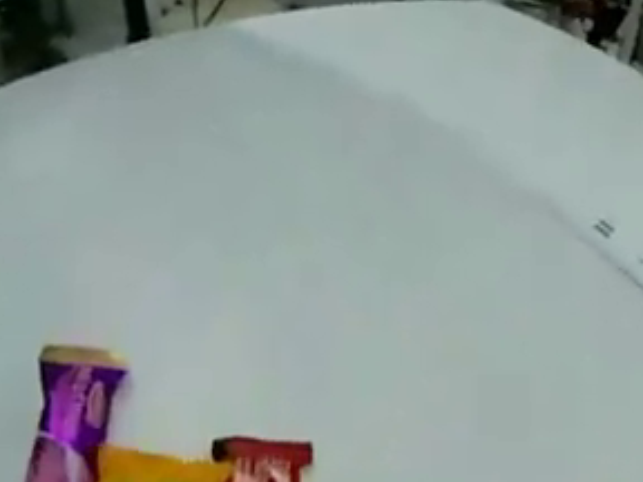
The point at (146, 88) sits 393mm from the camera.
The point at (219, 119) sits 350mm from the camera.
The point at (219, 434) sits 168mm from the camera.
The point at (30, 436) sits 153mm from the camera.
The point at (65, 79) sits 419mm from the camera.
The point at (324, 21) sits 580mm from the camera.
